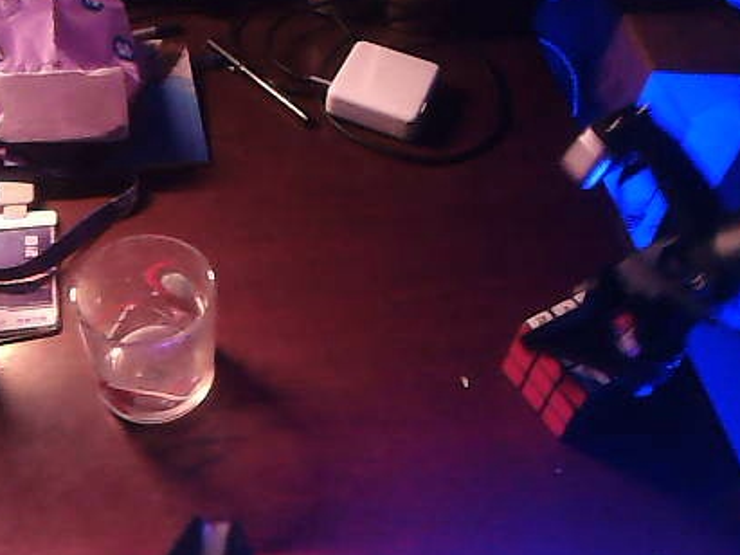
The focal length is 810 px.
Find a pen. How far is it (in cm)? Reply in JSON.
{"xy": [238, 67], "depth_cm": 72.9}
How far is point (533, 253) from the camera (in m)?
0.607
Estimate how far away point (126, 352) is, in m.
0.446
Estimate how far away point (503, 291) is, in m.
0.582
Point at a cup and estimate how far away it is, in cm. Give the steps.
Pixel: (143, 292)
Edge pixels: (143, 235), (143, 422)
Size in the image = 422 - 235 = 187 px
Physical size ≈ 11.3 cm
Depth = focal length × physical size / size in the image = 810 × 11.3 / 187 = 48.9 cm
